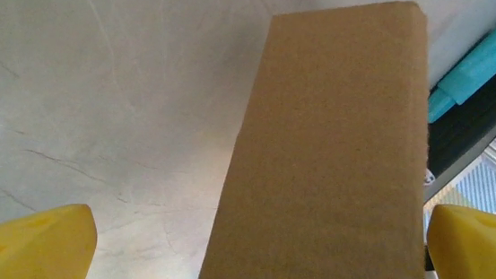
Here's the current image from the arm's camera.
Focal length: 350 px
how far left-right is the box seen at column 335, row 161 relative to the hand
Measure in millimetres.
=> 18 right
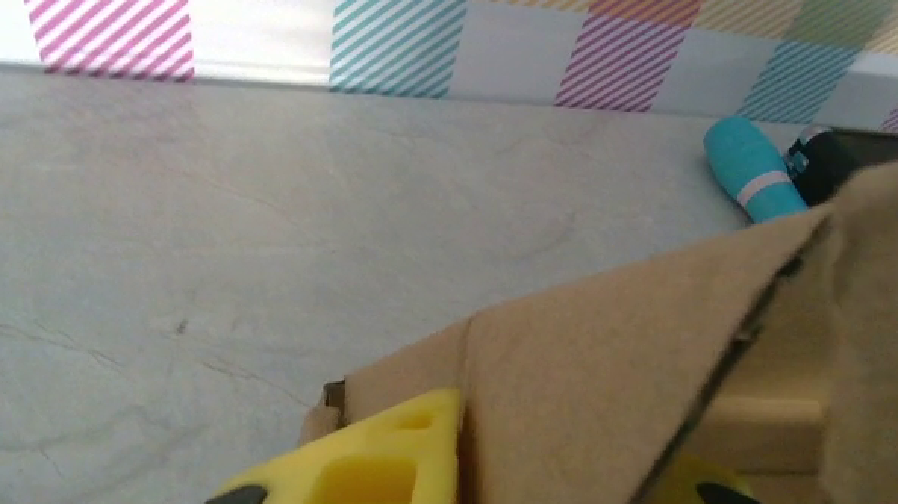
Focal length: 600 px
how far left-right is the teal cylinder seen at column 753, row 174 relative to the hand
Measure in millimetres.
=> 192 right
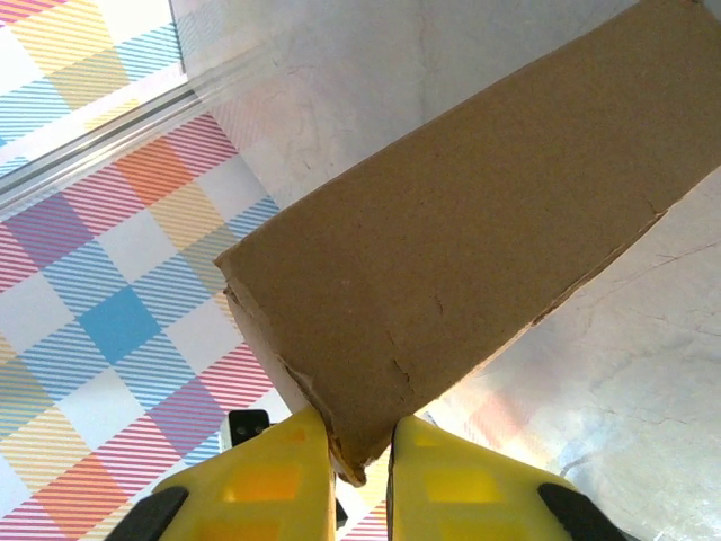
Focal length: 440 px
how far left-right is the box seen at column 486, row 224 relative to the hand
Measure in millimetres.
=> 29 right
